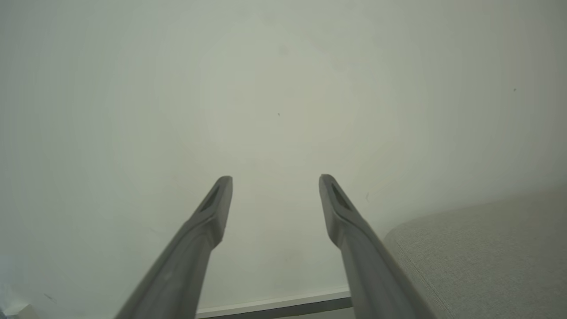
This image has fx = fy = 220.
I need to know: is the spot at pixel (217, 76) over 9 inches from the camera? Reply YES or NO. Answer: YES
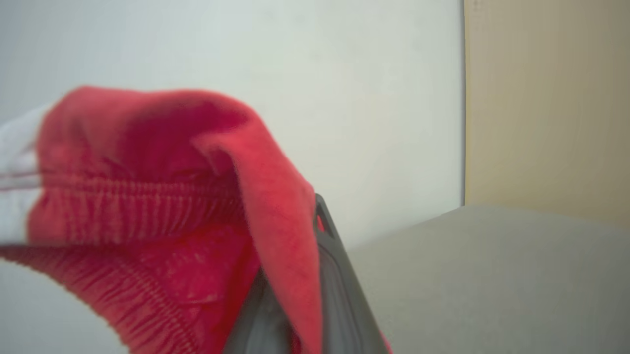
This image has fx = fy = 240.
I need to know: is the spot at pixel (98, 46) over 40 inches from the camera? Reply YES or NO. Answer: NO
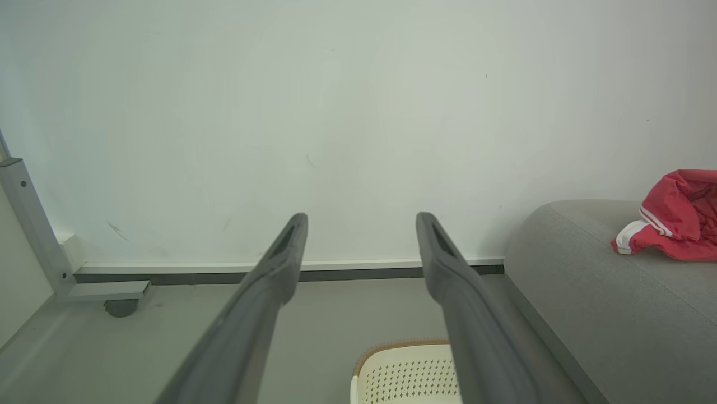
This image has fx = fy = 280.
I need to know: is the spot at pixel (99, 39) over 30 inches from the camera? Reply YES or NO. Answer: NO
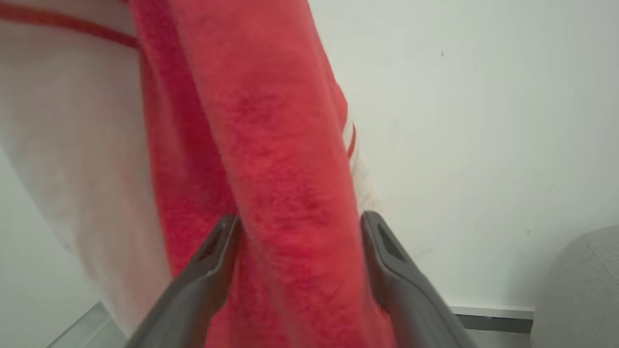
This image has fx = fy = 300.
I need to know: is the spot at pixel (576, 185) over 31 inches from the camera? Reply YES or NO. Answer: NO
